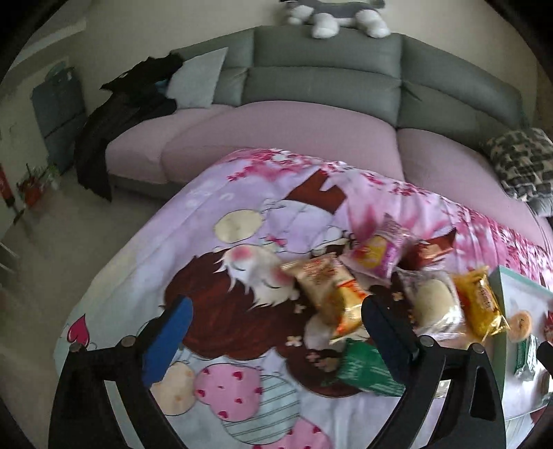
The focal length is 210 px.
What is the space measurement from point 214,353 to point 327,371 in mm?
107

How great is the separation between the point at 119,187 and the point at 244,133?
2.842ft

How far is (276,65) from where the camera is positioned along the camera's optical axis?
82.8 centimetres

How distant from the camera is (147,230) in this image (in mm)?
279

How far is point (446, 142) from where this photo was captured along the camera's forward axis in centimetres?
55.5

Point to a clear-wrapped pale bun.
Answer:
(431, 300)

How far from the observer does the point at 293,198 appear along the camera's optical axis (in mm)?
312

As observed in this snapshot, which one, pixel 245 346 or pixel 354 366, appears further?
pixel 245 346

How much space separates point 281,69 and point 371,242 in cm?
102.6

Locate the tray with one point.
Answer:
(498, 280)

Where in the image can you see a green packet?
(363, 371)

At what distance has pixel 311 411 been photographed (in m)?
0.137

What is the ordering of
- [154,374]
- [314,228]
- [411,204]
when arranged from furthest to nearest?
[411,204]
[314,228]
[154,374]

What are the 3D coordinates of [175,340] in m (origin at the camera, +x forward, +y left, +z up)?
(0.085, 0.048, -0.049)

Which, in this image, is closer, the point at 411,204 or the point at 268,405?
the point at 268,405

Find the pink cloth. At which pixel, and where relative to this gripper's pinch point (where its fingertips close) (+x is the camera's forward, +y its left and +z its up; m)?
[221, 214], offset (0.165, 0.077, 0.068)

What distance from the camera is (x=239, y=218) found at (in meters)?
0.288

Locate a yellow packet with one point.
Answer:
(478, 304)

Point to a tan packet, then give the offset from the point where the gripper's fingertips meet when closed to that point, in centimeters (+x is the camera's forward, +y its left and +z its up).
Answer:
[323, 286], offset (6.0, -4.4, -1.1)

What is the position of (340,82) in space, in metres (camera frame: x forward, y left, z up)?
(0.724, -0.288, 0.688)

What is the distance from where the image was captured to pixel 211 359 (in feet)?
0.556

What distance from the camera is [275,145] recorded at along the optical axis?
1.619ft

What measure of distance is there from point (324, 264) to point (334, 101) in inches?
33.80
